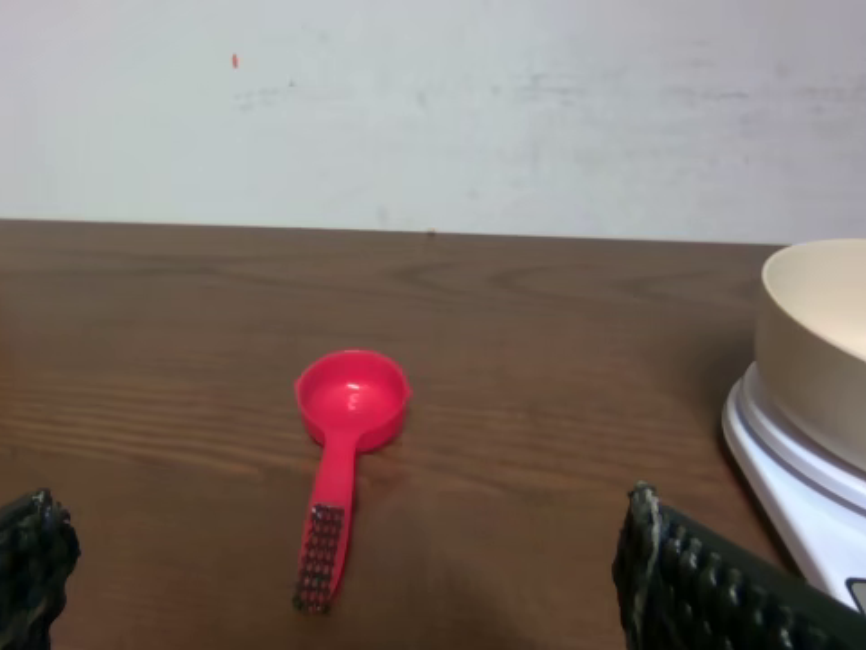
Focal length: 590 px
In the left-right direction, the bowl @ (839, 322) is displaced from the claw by eleven inches to the right.
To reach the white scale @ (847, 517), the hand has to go right.
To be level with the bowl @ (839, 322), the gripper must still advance nine inches.
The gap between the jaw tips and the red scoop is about ten inches.
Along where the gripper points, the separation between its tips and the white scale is five inches.
